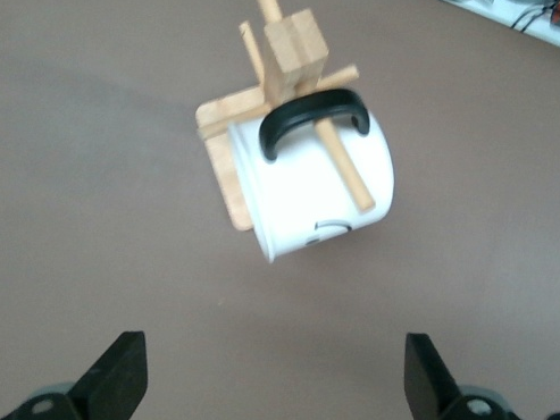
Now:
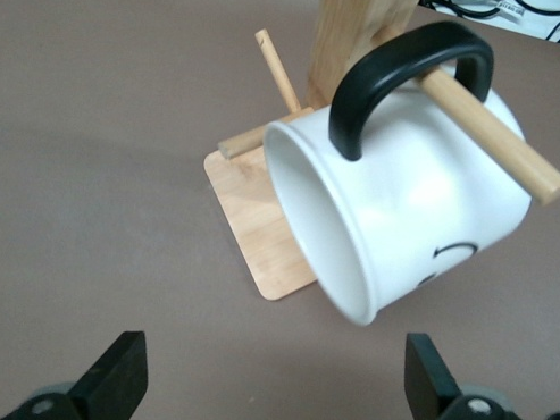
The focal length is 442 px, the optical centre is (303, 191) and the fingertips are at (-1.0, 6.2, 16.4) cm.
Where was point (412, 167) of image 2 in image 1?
[308, 171]
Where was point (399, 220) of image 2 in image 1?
[294, 204]
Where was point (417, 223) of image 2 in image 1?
[306, 208]
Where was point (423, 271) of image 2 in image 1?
[309, 237]
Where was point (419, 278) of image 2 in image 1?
[306, 241]
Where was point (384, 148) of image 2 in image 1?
[294, 155]
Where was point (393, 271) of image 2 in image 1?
[286, 236]
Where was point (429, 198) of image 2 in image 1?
[316, 193]
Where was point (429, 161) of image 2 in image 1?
[319, 171]
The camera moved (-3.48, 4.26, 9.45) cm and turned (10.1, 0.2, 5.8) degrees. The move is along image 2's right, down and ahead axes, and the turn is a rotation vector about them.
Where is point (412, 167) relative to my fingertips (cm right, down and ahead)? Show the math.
Same point in image 1: (308, 171)
Lens distortion: small
With the camera's turn undone = (308, 171) rotated by (-10.1, -0.2, -5.8) degrees = (308, 249)
Parallax in x = 308 - 412 = -104 px
Pixels from centre = 308 - 303 = 5 px
Depth = (focal length * move right - pixels from centre * move ahead) / parallax = (442 * (-3.48) - 5 * 9.45) / (-104) = (-1538.16 - 47.25) / (-104) = -1585.41 / (-104) = 15.2 cm
Right of the camera = (x - centre x) * depth / focal length = (412 - 303) * 15.2 / 442 = 3.7 cm
Down from the camera = (y - centre y) * depth / focal length = (167 - 191) * 15.2 / 442 = -0.8 cm
Offset = (right, down, depth) - fingertips = (3.7, -0.8, 15.2) - (-1.0, 6.2, 16.4) = (4.7, -7.0, -1.2) cm
If I closed now, would that point be between the fingertips? no
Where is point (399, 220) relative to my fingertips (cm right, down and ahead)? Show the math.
Same point in image 1: (294, 204)
Lens distortion: small
With the camera's turn undone = (294, 204) rotated by (-10.1, -0.2, -5.8) degrees = (298, 284)
Parallax in x = 298 - 399 = -101 px
Pixels from centre = 298 - 303 = -5 px
Depth = (focal length * move right - pixels from centre * move ahead) / parallax = (442 * (-3.48) - (-5) * 9.45) / (-101) = (-1538.16 - (-47.25)) / (-101) = -1490.91 / (-101) = 14.8 cm
Right of the camera = (x - centre x) * depth / focal length = (399 - 303) * 14.8 / 442 = 3.2 cm
Down from the camera = (y - centre y) * depth / focal length = (220 - 191) * 14.8 / 442 = 1.0 cm
Offset = (right, down, depth) - fingertips = (3.2, 1.0, 14.8) - (-1.0, 6.2, 16.4) = (4.2, -5.2, -1.6) cm
If I closed now, would that point be between the fingertips? no
